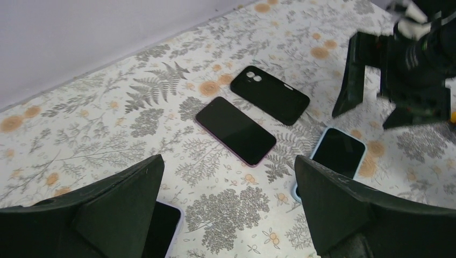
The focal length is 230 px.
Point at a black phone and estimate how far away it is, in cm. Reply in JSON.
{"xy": [244, 137], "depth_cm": 40.9}
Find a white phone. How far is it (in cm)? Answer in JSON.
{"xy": [339, 152], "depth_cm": 39.2}
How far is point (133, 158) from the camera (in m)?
0.403
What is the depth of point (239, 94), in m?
0.459
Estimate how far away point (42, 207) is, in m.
0.066
